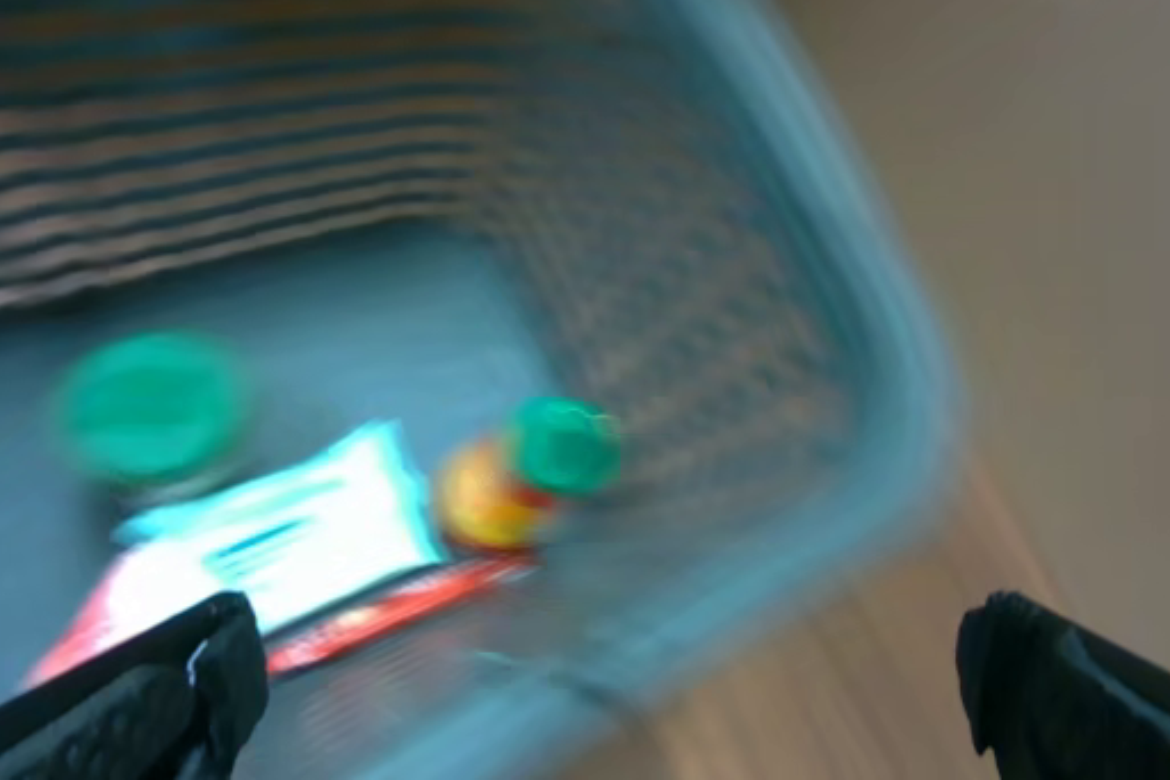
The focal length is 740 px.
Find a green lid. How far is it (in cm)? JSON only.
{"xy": [151, 404], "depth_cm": 33.8}
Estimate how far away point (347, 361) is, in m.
0.446
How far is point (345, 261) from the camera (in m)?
0.466
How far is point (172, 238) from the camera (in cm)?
38.7
